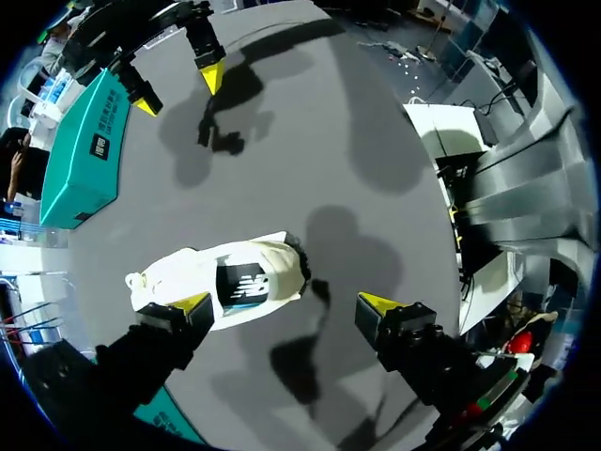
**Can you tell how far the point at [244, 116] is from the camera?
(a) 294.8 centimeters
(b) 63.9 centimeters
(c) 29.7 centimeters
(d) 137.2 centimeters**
c

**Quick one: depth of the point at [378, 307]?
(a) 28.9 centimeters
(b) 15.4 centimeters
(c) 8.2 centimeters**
c

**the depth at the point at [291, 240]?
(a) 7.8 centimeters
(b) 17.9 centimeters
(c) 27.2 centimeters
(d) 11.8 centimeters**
c

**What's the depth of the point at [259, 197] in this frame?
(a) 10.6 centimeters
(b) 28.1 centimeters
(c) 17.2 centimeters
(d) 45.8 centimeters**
b

